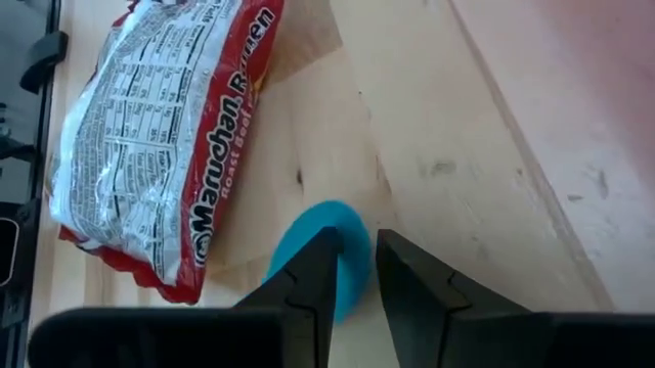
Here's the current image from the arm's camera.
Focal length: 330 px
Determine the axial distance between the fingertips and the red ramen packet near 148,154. The red ramen packet near 148,154: 24 mm.
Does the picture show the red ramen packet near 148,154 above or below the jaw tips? In the picture, the red ramen packet near 148,154 is above the jaw tips.
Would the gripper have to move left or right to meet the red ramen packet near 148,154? Pretty sure it's left.
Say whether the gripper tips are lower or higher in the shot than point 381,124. In the shot, the gripper tips appear lower than point 381,124.
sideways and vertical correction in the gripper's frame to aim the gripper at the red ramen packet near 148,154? You'd move 77 mm left and 23 mm up.
